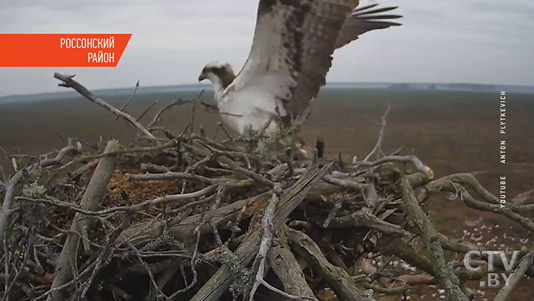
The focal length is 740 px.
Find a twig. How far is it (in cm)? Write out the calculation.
Pixel: (101, 102)
Endpoints: (54, 73), (159, 139)
Size in the image = √((159 − 54)² + (139 − 73)²) = 124 px
Actual size ≈ 29.0 cm
Distance from the camera = focal length × actual size ÷ size in the image = 740 × 29.0 ÷ 124 = 173.1 cm
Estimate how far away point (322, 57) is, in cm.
216.3
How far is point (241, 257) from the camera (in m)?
1.347
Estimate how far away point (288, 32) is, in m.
2.091
